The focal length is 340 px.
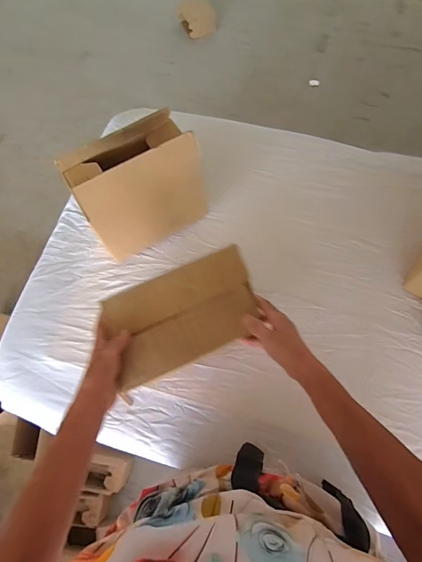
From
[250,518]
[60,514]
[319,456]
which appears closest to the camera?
[250,518]

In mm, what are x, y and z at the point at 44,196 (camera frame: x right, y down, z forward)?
(-798, -405, 1628)

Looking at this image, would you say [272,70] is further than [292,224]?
Yes

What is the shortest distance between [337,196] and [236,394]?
1.683 feet

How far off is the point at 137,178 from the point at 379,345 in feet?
1.793

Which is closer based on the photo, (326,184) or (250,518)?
(250,518)

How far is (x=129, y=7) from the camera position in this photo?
2.138 meters

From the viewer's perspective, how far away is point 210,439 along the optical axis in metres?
0.610

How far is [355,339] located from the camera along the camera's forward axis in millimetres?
667

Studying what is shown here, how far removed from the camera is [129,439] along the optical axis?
62.1 centimetres

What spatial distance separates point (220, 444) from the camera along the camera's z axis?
0.608 metres

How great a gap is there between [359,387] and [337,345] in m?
0.087

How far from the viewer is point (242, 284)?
49.6 cm

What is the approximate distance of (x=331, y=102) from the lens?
1.836 meters

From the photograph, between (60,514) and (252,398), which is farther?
(252,398)

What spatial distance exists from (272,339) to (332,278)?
336 millimetres

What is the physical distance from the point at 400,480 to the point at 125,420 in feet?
1.527

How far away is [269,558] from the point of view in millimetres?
221

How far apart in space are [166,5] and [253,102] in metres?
0.915

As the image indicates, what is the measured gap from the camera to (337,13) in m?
2.052

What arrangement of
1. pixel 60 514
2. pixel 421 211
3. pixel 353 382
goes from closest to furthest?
1. pixel 60 514
2. pixel 353 382
3. pixel 421 211

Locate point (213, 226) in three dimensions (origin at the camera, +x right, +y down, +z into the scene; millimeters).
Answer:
(6, -121, 753)

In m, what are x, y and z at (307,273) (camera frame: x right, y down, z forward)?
(0.203, -0.016, 0.709)
